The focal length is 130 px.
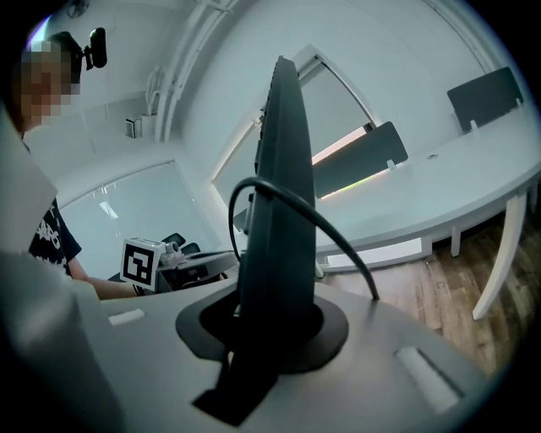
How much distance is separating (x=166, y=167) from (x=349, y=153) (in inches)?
93.30

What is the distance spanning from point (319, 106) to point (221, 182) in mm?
1588

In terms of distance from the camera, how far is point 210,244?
5.890 ft

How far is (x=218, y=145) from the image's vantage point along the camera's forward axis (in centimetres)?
136.2

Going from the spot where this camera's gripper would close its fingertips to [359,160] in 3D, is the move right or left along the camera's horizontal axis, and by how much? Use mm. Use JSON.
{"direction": "right", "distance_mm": 533}

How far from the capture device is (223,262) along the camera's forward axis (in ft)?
0.666

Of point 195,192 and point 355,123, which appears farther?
point 195,192

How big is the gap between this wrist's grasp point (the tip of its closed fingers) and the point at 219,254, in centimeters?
13.7

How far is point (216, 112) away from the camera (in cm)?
115.6

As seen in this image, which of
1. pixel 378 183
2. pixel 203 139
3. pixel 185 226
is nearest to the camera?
pixel 378 183

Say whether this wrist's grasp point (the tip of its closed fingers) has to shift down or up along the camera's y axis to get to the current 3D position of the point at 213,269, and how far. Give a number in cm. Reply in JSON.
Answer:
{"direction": "down", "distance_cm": 3.6}

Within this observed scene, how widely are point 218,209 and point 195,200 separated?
1.277ft

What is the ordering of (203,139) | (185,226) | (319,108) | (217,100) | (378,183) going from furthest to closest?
(185,226), (203,139), (217,100), (319,108), (378,183)

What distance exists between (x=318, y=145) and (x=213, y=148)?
4.057 ft

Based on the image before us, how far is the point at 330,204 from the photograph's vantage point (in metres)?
0.815

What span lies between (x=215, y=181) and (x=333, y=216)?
1.788 m

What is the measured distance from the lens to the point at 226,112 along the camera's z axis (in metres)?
1.090

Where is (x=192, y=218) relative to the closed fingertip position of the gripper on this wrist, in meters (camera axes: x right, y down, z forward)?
(-1.140, 0.013, 1.639)

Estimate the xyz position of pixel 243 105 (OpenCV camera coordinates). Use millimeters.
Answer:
(-239, -996, 952)

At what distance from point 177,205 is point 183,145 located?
1.107m

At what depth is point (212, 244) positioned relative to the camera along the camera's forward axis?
181.8 centimetres

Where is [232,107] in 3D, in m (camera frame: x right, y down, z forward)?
(-0.367, -1.050, 1.025)

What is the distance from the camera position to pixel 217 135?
130.0 centimetres

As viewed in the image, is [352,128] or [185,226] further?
[185,226]

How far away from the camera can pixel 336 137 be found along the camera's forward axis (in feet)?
2.760

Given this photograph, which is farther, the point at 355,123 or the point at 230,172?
the point at 230,172

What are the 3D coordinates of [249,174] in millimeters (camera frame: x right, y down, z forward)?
(-227, -462, 1452)
